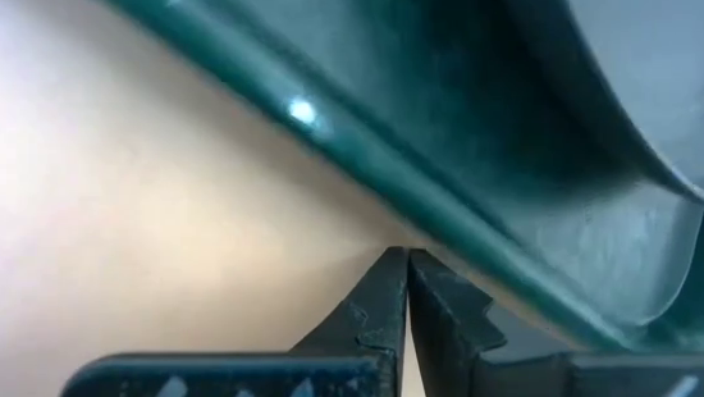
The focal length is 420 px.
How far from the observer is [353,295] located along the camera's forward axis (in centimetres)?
7.7

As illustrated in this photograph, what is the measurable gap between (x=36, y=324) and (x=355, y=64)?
8.9 cm

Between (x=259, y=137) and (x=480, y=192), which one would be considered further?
(x=480, y=192)

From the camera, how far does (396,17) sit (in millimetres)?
110

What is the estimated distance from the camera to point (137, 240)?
91 millimetres

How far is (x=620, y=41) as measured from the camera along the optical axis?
15.0cm

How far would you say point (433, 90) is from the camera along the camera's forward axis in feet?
0.381

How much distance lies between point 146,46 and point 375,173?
56 millimetres

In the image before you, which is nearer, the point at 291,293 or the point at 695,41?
the point at 291,293

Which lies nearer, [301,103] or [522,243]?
[301,103]

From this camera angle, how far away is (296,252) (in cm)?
10.6

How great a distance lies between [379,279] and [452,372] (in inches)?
0.93

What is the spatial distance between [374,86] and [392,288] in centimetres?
5.5

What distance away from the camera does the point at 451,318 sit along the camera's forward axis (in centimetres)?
6.7

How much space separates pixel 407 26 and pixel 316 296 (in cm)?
7.7

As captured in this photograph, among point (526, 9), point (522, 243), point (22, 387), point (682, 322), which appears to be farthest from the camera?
point (682, 322)

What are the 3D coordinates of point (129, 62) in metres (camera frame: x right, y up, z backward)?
(-0.047, 0.029, -0.088)

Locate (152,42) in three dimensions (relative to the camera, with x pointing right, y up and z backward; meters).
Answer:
(-0.043, 0.033, -0.090)

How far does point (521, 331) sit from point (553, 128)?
0.095 meters

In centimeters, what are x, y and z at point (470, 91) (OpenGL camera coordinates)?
(3.5, 3.2, -12.2)

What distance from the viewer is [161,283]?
0.093 m

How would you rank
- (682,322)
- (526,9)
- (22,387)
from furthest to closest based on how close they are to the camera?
(682,322) → (526,9) → (22,387)

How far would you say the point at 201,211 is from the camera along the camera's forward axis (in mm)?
96
